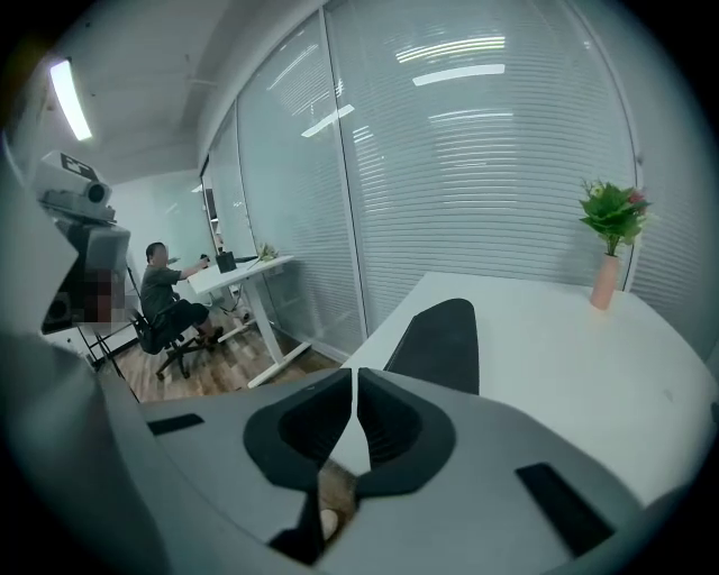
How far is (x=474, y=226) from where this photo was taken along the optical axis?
0.498m

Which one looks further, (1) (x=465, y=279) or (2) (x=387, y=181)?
(2) (x=387, y=181)

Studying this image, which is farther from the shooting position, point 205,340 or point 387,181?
point 205,340

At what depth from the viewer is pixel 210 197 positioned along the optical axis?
2462mm

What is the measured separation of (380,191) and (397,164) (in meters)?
0.127

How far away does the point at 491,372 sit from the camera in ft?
0.613

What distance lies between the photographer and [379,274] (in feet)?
2.622

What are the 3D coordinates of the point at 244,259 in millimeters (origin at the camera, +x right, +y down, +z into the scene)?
(-988, -200, 1299)

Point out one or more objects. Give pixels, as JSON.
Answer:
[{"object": "office chair", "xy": [167, 332]}, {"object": "person", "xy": [165, 293]}, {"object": "pink vase", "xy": [607, 281]}]

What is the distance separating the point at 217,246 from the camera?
9.294 feet

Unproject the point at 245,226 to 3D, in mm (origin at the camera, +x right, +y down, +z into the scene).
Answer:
(-1142, -574, 1481)

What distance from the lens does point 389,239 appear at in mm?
706

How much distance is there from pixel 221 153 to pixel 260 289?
174.8cm

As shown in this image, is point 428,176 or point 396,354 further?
point 428,176

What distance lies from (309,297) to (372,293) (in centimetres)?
55.7

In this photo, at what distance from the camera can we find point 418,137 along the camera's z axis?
0.484m

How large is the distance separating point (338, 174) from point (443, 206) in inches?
19.58

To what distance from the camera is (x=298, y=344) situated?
5.104 ft
